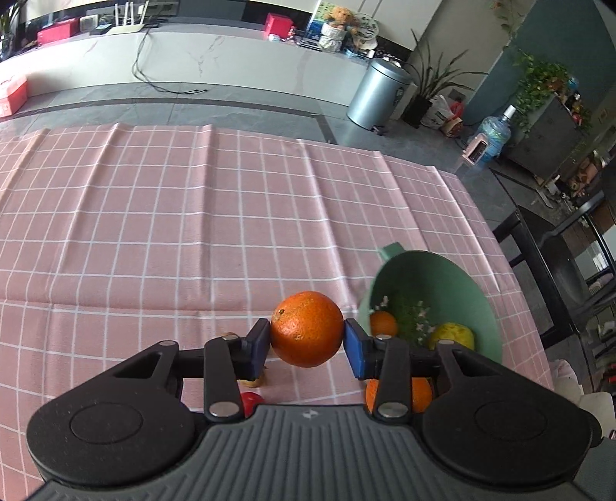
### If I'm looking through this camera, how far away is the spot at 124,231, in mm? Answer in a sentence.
The camera sees the spot at 124,231 at a depth of 295 millimetres.

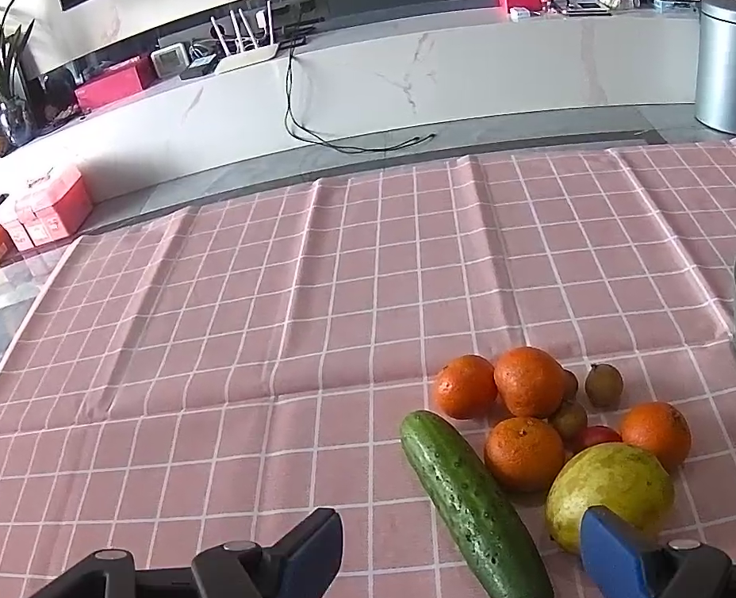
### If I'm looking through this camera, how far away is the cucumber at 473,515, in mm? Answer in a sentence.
The camera sees the cucumber at 473,515 at a depth of 290 millimetres.

